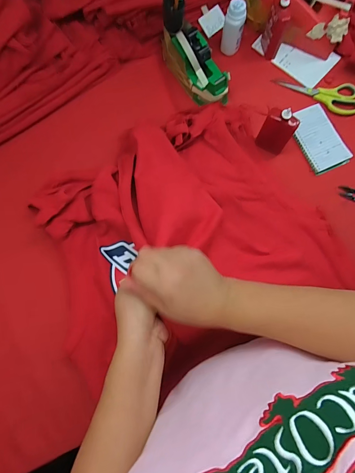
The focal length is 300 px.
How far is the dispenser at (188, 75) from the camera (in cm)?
60.0
